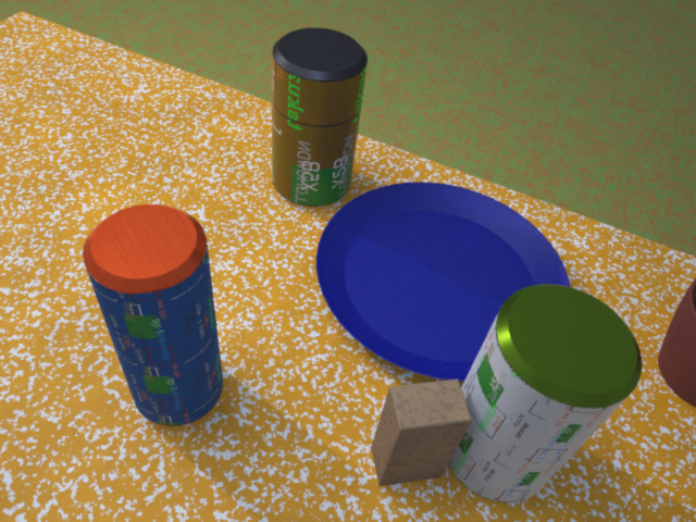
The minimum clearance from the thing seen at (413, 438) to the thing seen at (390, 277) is 3.4 cm.
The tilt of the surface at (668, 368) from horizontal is 76°.
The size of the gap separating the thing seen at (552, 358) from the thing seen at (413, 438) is 0.5 cm.
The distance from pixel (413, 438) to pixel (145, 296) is 14.4 cm.
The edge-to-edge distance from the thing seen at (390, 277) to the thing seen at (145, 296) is 7.9 cm.
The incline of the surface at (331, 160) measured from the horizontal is 90°.
